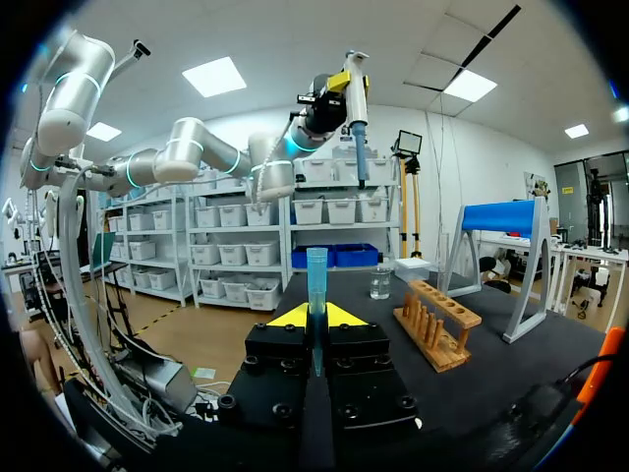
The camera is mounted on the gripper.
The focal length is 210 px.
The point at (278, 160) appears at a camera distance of 1.5ft.
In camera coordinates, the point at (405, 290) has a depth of 2.0ft.
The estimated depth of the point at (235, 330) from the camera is 5.5ft.
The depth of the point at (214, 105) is 7.4ft.
